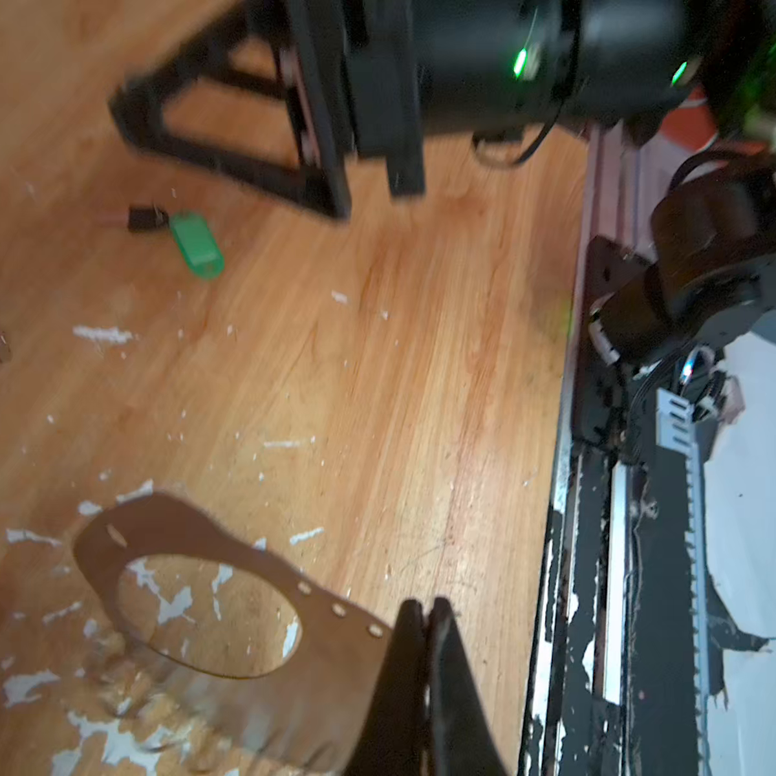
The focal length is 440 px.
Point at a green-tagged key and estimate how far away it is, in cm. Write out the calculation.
Position in the image: (204, 260)
Endpoints: (181, 213), (213, 277)
Span in the image = sqrt((213 - 181)^2 + (277 - 213)^2) = 72 px
Real span ≈ 4.7 cm
Depth = focal length * real span / span in the image = 440 * 4.7 / 72 = 28.7 cm
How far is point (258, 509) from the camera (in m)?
0.24
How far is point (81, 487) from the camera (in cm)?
22.1
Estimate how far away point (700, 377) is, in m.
0.40
